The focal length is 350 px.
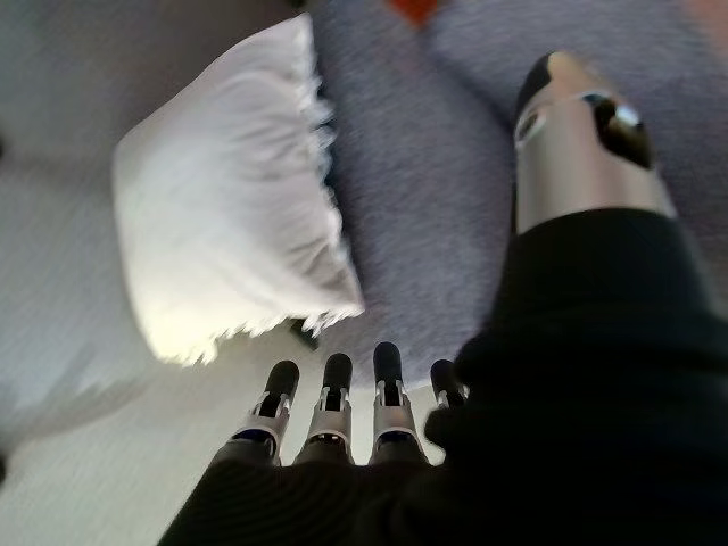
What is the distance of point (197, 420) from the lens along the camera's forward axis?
2.052 ft

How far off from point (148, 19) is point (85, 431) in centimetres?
79.0

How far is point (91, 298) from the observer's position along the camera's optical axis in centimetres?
56.8

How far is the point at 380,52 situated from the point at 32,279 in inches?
24.39

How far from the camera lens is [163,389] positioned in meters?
0.603

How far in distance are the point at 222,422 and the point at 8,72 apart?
69.5 cm

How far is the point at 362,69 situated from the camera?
478 millimetres

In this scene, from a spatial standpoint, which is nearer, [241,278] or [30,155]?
[241,278]

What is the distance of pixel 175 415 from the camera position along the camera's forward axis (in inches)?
23.88

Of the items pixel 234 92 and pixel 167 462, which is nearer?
pixel 234 92

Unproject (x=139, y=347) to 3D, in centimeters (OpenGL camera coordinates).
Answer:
(-37.9, -12.2, -59.5)

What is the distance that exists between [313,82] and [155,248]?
0.309 meters

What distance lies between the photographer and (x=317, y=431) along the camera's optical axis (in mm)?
112

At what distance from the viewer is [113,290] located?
1.936 ft

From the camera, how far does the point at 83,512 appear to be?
1.641 ft

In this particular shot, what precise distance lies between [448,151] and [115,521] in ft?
2.497

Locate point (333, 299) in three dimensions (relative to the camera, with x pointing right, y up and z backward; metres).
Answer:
(-0.031, -0.026, -0.385)

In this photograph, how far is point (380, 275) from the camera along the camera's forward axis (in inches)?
16.65

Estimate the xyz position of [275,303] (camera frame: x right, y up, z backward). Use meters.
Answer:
(-0.098, -0.030, -0.395)

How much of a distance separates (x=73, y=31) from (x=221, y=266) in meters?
0.615

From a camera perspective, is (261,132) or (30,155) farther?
(30,155)
